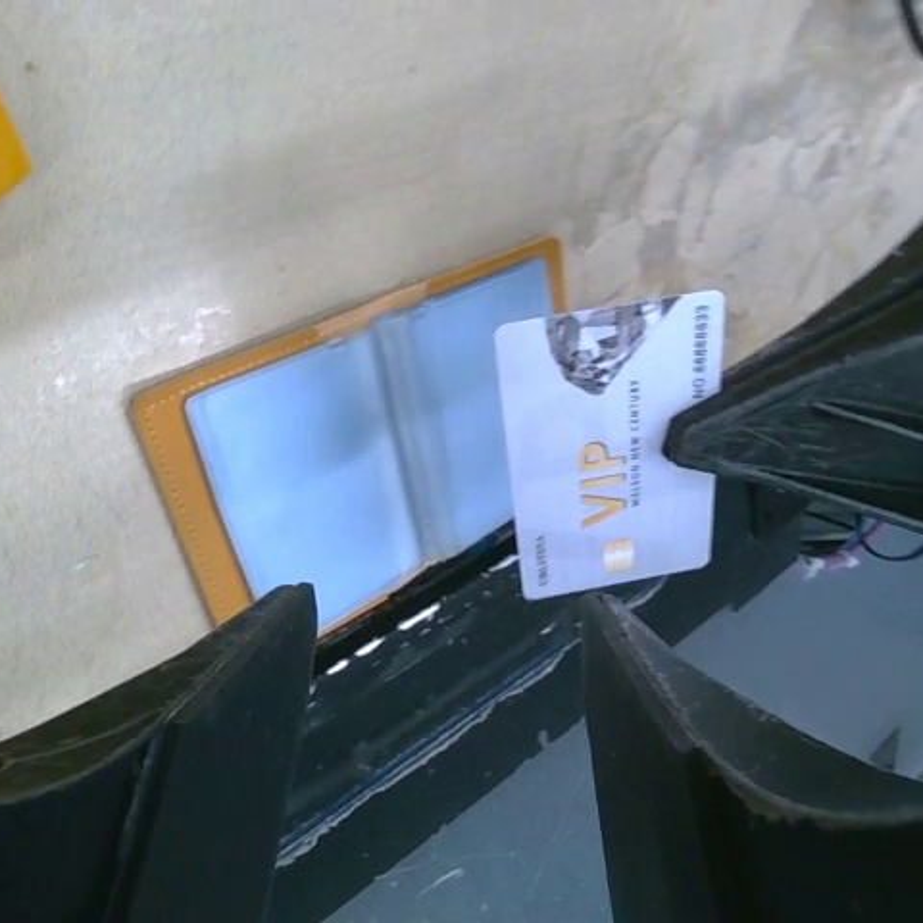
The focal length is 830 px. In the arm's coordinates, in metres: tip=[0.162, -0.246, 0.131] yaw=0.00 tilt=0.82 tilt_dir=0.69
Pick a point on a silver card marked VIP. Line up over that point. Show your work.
Silver card marked VIP: pixel (614, 462)
Spot straight below the gripper: (194, 440)
Error right in the picture ≈ 0.069 m
Error up in the picture ≈ 0.005 m, after correcting for the viewing angle (in raw pixels, the point is below the landing spot)
Picture right, in the arm's axes = (cos(yaw), sin(yaw)) = (cos(0.00), sin(0.00)) = (1.000, 0.000)
Picture up, in the arm's axes = (-sin(yaw), cos(yaw)) = (0.000, 1.000)
Move = error right × picture right + error up × picture up = 0.069 × (1.000, 0.000) + 0.005 × (0.000, 1.000) = (0.069, 0.005) m
New position = tip + move = (0.162, -0.246) + (0.069, 0.005) = (0.231, -0.241) m
Distance to move = √(0.069² + 0.005²) = 0.069 m
Lined up to begin with (within 0.02 m)? 0.069 ≥ 0.02, so no
